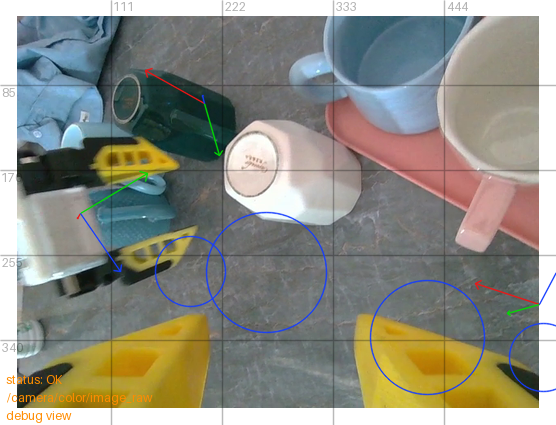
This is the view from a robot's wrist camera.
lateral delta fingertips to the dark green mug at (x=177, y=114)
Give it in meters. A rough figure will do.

0.10 left

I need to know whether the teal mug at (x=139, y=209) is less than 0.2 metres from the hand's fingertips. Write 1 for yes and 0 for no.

0

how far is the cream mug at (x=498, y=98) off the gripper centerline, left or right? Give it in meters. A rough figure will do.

0.14 right

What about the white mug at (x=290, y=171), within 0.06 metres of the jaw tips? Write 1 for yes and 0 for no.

0

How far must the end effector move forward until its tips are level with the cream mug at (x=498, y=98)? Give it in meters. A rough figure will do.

0.15

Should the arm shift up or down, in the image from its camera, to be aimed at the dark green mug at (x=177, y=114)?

up

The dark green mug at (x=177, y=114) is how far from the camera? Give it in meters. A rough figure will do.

0.30

